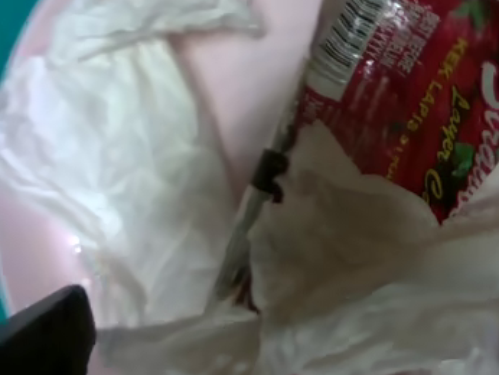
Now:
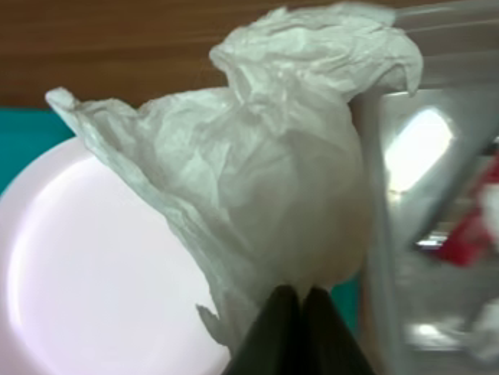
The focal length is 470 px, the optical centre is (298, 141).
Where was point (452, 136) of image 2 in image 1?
out of view
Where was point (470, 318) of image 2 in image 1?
out of view
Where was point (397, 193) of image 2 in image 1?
out of view
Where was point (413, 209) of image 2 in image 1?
out of view
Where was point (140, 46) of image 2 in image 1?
out of view
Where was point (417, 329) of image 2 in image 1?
out of view
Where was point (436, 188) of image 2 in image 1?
out of view
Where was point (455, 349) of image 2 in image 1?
out of view
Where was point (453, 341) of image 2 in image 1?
out of view
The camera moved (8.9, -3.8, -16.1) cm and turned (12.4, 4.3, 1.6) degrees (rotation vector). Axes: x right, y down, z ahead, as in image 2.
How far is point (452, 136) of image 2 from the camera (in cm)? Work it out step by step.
Same point in image 1: out of view, so can't triangulate
Depth by eye: about 28.4 cm
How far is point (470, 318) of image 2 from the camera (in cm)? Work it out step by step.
Same point in image 1: out of view, so can't triangulate
Depth by eye: about 26.4 cm
